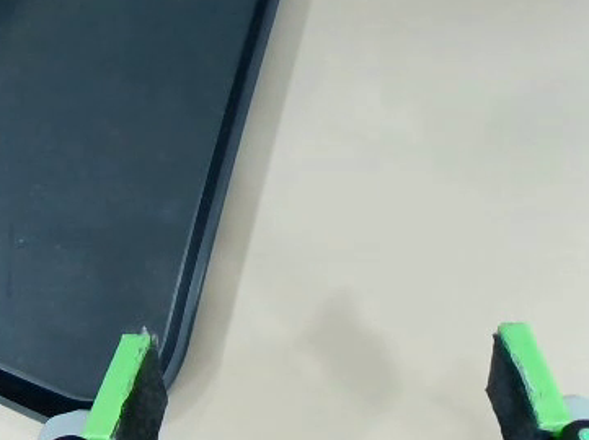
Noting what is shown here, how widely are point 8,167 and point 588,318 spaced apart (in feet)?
0.999

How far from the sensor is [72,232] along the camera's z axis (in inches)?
11.26

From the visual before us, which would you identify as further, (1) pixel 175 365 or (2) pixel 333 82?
(2) pixel 333 82

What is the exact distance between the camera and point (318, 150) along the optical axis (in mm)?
277

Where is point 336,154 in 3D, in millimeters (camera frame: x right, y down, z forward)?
(20, -31, 275)

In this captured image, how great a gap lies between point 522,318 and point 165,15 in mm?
236

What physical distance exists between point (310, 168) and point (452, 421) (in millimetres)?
134

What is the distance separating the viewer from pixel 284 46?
0.288 m

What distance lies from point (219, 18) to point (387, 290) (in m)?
0.161

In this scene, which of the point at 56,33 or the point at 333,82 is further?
the point at 56,33

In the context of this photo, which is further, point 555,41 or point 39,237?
point 39,237

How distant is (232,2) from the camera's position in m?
0.293

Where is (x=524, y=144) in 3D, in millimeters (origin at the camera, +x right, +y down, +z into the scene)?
(108, -35, 263)

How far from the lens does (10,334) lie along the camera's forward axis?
0.929 ft

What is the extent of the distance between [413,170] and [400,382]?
3.82 inches

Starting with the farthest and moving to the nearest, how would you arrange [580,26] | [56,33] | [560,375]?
[56,33]
[580,26]
[560,375]

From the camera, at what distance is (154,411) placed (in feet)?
0.429

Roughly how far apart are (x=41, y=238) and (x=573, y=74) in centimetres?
28.2

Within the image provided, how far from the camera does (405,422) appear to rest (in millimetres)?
252

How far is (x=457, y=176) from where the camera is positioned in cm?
26.5

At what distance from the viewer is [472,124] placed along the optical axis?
26.8 cm

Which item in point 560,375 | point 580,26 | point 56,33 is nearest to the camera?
point 560,375

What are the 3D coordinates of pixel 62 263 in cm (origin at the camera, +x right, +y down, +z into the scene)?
(-11.7, 2.3, 28.4)
